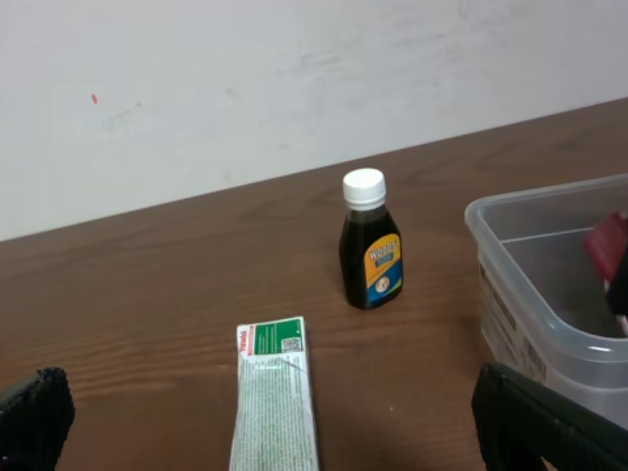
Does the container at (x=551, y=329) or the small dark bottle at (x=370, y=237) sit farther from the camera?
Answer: the small dark bottle
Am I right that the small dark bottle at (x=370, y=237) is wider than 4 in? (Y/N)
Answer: N
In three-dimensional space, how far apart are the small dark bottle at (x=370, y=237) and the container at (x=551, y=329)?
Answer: 150 mm
